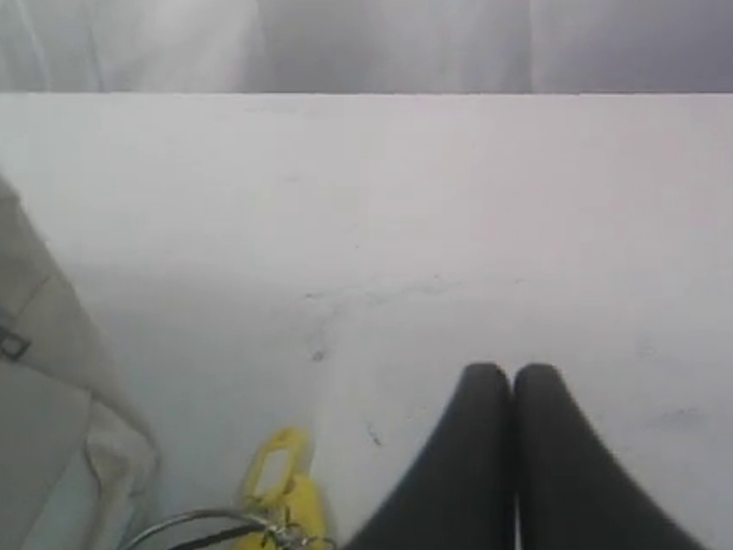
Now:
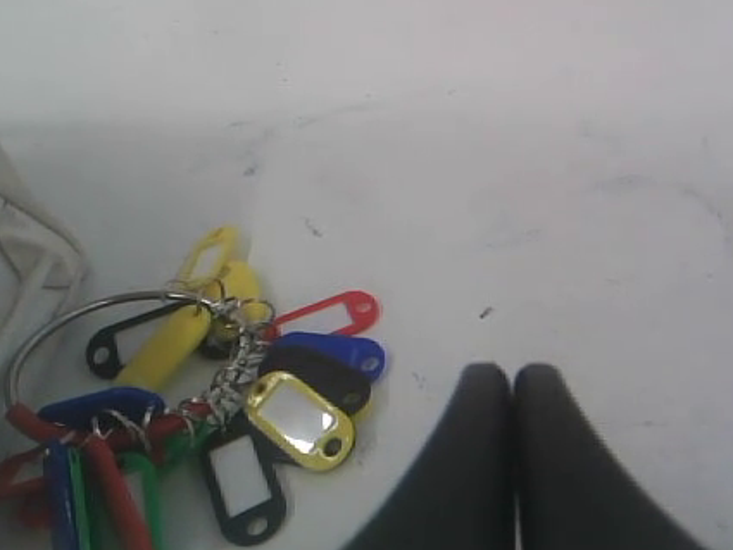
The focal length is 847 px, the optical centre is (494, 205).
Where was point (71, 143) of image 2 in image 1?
[152, 300]
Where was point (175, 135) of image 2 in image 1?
[250, 302]
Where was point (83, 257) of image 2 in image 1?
[157, 448]
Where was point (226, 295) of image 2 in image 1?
[291, 520]
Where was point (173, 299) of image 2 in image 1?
[242, 520]
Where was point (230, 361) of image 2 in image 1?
out of view
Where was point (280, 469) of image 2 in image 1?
out of view
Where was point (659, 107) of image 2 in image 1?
[720, 330]
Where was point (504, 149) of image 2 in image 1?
[565, 361]
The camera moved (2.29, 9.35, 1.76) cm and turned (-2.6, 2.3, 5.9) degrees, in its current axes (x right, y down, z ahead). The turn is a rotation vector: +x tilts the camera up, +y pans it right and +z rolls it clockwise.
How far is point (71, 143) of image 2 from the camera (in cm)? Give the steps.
Same point in image 1: (152, 300)
Lens distortion: small
Without the rotation = (152, 300) rotated by (2.6, -2.3, -5.9) degrees = (124, 299)
Parallax in y = 299 - 143 = 156 px
Pixels from centre = 299 - 205 = 94 px
Depth = (focal length * move down - pixels from centre * move ahead) / parallax = (847 * 9.35 - 94 * 1.76) / 156 = (7919.45 - 165.44) / 156 = 7754.01 / 156 = 49.7 cm
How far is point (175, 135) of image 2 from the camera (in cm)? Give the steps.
Same point in image 1: (250, 302)
Lens distortion: small
Without the rotation = (250, 302) rotated by (2.6, -2.3, -5.9) degrees = (224, 291)
Parallax in y = 291 - 135 = 156 px
Pixels from centre = 291 - 205 = 86 px
Depth = (focal length * move down - pixels from centre * move ahead) / parallax = (847 * 9.35 - 86 * 1.76) / 156 = (7919.45 - 151.36) / 156 = 7768.09 / 156 = 49.8 cm
